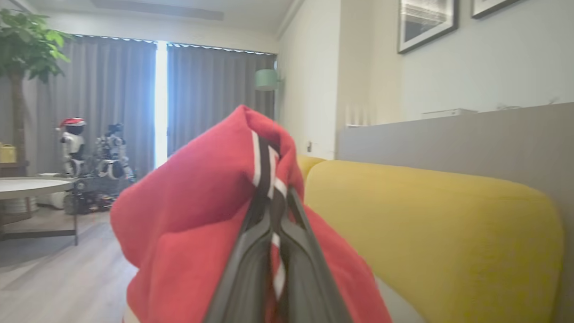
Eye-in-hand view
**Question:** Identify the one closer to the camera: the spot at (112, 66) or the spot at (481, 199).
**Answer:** the spot at (481, 199)

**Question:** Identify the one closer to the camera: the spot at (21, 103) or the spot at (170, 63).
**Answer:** the spot at (21, 103)

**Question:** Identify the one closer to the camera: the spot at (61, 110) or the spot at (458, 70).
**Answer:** the spot at (458, 70)

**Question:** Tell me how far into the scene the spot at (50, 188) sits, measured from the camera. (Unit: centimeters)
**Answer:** about 153 centimeters

